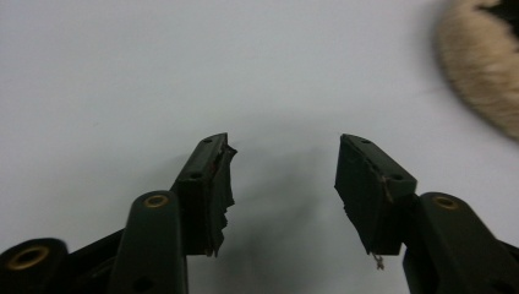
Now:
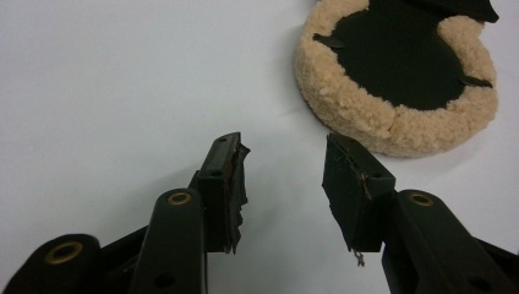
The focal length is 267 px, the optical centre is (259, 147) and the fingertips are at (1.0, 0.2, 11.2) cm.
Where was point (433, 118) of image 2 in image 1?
out of view
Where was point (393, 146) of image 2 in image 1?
out of view
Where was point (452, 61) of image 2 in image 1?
out of view
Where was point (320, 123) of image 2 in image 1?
[464, 107]
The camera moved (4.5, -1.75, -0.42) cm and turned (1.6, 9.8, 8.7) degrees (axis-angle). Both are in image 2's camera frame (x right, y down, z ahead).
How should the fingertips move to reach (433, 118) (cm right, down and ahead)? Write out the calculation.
Same point in image 1: out of view, so can't triangulate
Depth ≈ 14.8 cm
Right of the camera ≈ 9.8 cm
Down from the camera ≈ -1.6 cm
From the fingertips = (right, down, depth) - fingertips = (9.8, -1.6, 14.8) - (1.0, 0.2, 11.2) = (8.8, -1.8, 3.6) cm
Between the fingers? no
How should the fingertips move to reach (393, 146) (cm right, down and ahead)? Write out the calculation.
Same point in image 1: out of view, so can't triangulate
Depth ≈ 15.0 cm
Right of the camera = (x - centre x) × depth / focal length = (393 - 259) × 15.0 / 267 = 7.5 cm
Down from the camera = (y - centre y) × depth / focal length = (146 - 147) × 15.0 / 267 = -0.1 cm
From the fingertips = (right, down, depth) - fingertips = (7.5, -0.1, 15.0) - (1.0, 0.2, 11.2) = (6.5, -0.3, 3.8) cm
Between the fingers? no
